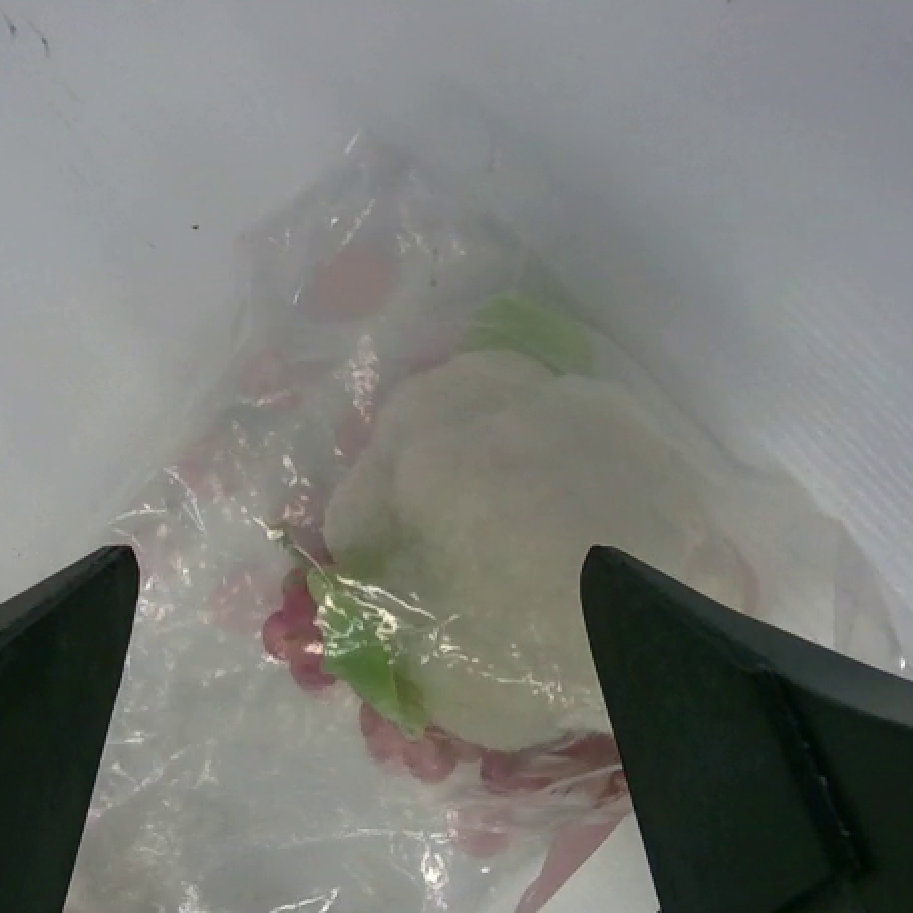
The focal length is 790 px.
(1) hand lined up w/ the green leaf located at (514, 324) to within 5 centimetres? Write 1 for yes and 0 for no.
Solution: 0
